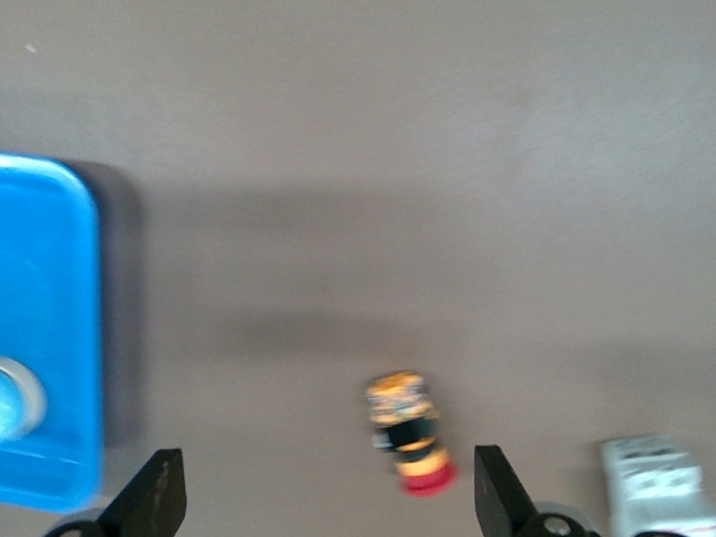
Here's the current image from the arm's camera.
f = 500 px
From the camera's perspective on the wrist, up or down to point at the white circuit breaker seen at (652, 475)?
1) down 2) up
1

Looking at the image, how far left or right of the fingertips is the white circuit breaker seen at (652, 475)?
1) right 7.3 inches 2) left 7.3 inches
1

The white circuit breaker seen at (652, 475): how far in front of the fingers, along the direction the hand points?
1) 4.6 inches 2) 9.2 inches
1

